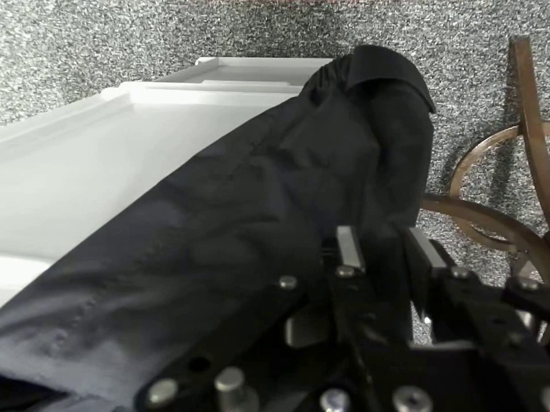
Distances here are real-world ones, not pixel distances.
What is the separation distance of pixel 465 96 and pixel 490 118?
68 mm

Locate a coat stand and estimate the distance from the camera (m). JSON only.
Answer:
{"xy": [537, 150], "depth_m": 0.611}

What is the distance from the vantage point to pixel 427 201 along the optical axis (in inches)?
30.52

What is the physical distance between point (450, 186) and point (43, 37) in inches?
36.86

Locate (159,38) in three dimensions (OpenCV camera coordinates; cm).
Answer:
(-23.9, -35.2, 83.9)

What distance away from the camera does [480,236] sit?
0.791 m

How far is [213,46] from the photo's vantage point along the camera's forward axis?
81.8 centimetres

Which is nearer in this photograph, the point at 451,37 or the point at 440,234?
the point at 451,37

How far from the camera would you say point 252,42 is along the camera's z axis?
0.793 metres

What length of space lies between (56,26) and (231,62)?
1.352ft

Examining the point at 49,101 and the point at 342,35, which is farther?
the point at 49,101

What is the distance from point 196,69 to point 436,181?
1.767 feet

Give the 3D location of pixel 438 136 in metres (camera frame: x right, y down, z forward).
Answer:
(0.336, -0.143, 0.781)

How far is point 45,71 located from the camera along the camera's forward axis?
95.2cm

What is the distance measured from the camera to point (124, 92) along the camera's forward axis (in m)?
0.550

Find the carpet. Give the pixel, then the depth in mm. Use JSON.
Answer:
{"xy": [57, 46], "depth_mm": 911}

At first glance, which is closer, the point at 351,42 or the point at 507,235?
the point at 507,235

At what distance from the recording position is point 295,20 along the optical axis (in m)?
0.751

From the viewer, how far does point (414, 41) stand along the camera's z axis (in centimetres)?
71.3
